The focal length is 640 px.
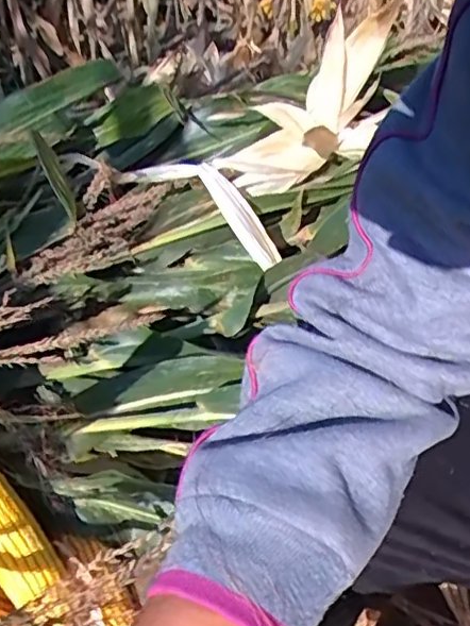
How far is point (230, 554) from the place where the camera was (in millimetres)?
262

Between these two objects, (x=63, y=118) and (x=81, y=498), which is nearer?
(x=81, y=498)

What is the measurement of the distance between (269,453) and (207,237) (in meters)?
0.715

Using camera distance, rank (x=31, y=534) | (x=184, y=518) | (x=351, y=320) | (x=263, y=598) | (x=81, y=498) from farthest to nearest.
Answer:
(x=81, y=498), (x=31, y=534), (x=351, y=320), (x=184, y=518), (x=263, y=598)

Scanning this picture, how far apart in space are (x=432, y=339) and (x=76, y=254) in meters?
0.670

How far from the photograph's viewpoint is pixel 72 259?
0.879 meters

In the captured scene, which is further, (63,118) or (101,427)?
(63,118)

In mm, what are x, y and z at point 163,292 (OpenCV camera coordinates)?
(-103, -29, 924)

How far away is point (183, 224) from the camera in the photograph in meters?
0.973

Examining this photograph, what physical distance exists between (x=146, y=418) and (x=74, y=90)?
0.655 meters

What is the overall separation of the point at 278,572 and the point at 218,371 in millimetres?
568

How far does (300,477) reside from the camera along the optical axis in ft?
0.924

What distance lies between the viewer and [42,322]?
925mm

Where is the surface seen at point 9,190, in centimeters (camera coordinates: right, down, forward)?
(-33.6, -18.2, 97.3)

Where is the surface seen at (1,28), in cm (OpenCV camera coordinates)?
(-92.0, -112.4, 259.5)

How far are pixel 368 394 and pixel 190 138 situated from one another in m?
0.884

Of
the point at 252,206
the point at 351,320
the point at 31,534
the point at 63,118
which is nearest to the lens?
the point at 351,320

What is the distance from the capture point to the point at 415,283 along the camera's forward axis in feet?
0.914

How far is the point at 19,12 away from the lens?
2.575 metres

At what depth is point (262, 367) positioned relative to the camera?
13.60 inches

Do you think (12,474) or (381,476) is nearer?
(381,476)

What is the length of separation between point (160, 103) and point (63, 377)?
20.61 inches

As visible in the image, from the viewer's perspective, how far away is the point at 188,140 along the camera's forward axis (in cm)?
111.6
